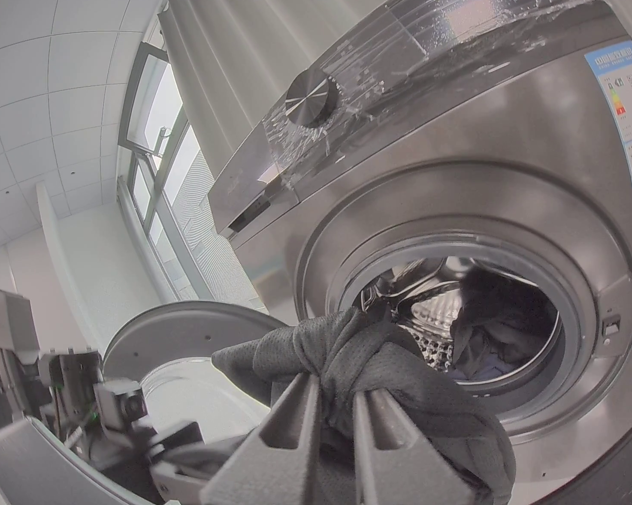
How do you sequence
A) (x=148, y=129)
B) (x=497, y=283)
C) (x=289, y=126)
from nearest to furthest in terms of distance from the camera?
(x=289, y=126) < (x=497, y=283) < (x=148, y=129)

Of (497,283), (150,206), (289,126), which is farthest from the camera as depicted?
(150,206)

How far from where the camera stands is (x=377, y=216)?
0.727ft

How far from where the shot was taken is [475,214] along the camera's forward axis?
16.6cm

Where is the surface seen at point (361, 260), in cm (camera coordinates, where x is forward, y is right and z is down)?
(25.8, 5.4, 0.9)

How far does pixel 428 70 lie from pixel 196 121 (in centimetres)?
140.7

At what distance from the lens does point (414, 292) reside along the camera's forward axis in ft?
1.793

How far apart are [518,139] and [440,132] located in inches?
2.47

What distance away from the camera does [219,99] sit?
0.957 metres

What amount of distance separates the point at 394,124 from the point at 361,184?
65 millimetres

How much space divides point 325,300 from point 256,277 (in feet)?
0.473

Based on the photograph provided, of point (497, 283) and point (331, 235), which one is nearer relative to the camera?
point (331, 235)

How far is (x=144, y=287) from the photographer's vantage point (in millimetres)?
2904

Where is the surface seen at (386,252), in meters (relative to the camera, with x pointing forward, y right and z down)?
(0.230, 0.075, 0.000)

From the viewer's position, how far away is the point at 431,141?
6.19 inches

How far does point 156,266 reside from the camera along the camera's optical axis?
2.894 m

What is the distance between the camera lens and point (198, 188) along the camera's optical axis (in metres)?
1.802

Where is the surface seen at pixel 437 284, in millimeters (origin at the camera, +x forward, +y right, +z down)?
(492, 293, 78)

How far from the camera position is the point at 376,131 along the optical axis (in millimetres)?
177

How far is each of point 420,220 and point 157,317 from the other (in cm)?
37.2

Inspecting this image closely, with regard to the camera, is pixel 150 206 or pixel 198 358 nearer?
pixel 198 358

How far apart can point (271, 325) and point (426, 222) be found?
0.260 meters

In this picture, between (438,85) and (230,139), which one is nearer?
(438,85)
